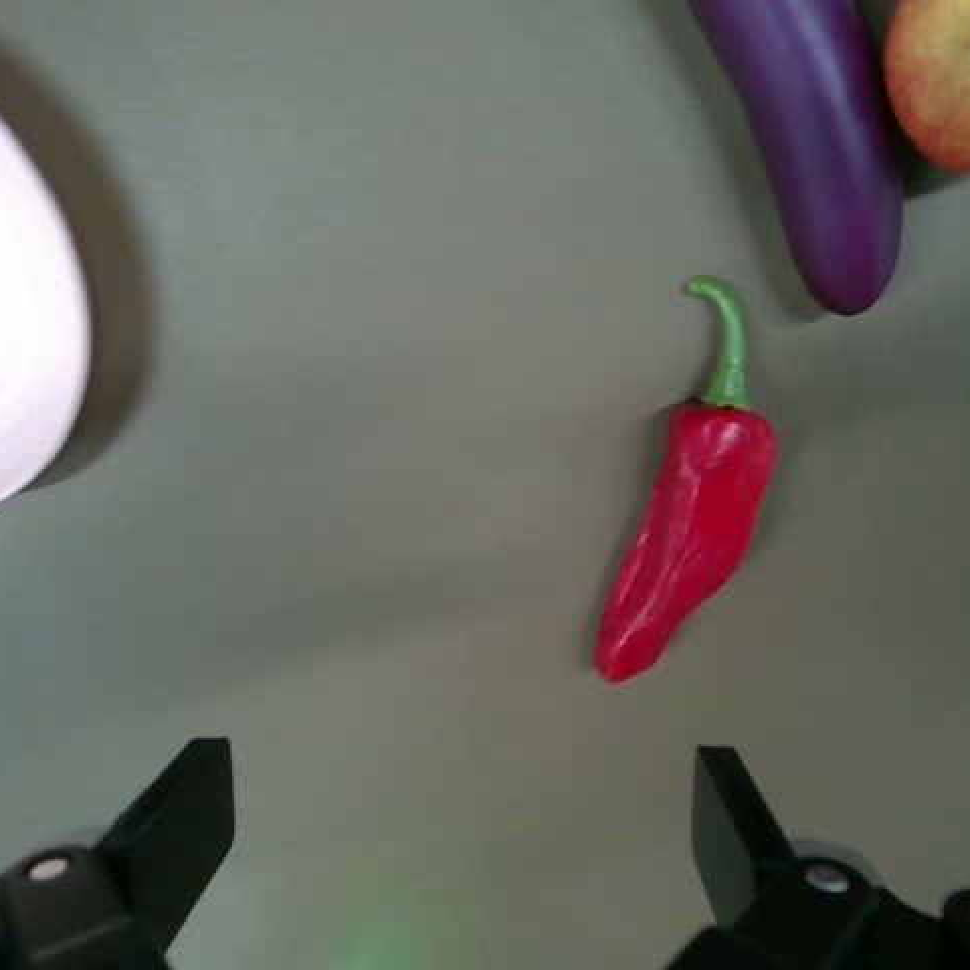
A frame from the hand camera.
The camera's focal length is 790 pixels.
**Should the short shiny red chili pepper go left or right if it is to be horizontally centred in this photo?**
left

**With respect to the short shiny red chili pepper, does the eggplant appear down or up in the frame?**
up

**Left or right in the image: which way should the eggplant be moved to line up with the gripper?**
left

